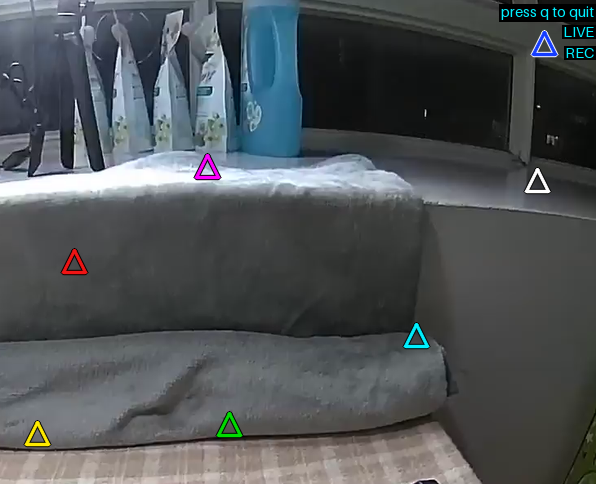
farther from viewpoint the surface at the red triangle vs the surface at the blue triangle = the surface at the blue triangle
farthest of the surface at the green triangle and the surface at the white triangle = the surface at the white triangle
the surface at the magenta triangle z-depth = 46 cm
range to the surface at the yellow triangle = 33 cm
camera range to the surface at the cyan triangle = 44 cm
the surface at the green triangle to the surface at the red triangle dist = 18 cm
